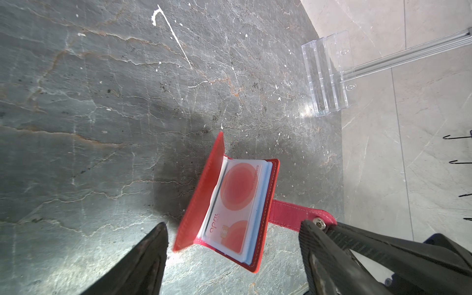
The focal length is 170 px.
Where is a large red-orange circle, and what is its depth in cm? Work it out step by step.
Location: (240, 180)
Endpoints: (233, 210), (244, 163)
Apparent size = √((244 − 233)² + (210 − 163)²) = 48 px
Actual size ≈ 4.9 cm
Distance from the camera = focal length × actual size / apparent size = 170 × 4.9 / 48 = 17.4 cm
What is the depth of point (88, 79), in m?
0.136
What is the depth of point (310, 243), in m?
0.082
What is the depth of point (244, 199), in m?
0.165
